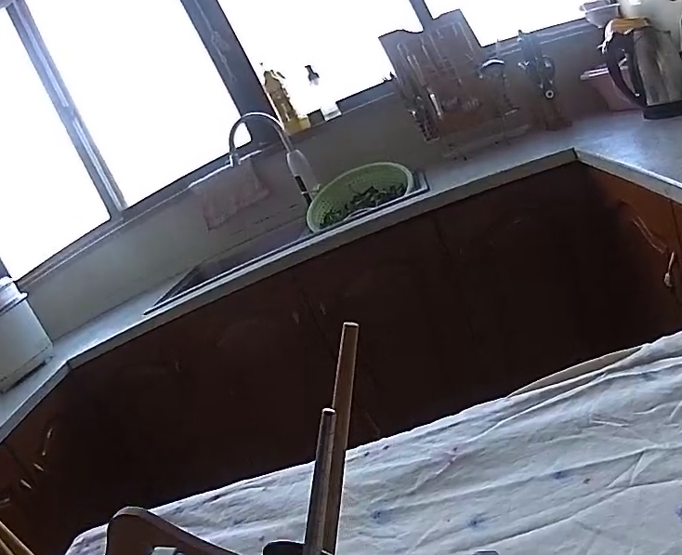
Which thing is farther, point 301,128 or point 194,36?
point 194,36

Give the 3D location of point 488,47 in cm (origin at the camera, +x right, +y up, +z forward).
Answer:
(44.3, 72.2, 162.4)

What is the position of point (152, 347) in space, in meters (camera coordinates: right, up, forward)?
(-0.493, -0.171, 1.442)

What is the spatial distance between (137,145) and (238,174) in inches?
20.73

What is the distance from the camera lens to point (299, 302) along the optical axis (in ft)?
4.493

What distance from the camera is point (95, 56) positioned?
1984 millimetres

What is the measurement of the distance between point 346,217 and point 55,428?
0.926 m

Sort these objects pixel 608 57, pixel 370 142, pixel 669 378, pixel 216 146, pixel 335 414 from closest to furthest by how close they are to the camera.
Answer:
pixel 335 414, pixel 669 378, pixel 608 57, pixel 370 142, pixel 216 146

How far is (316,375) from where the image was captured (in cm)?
142.6

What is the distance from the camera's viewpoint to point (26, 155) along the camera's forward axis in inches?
82.99

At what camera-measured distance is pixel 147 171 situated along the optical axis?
6.911 feet

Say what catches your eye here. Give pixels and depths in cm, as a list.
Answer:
- wooden stick [321, 508]: 15.1 cm

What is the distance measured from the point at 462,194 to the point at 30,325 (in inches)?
52.46

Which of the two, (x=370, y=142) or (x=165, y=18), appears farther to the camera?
(x=165, y=18)

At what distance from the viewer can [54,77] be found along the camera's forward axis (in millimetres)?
1994

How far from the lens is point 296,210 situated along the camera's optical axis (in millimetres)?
1843

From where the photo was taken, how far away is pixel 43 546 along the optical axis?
111.8 centimetres

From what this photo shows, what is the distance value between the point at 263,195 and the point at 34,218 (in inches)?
42.70
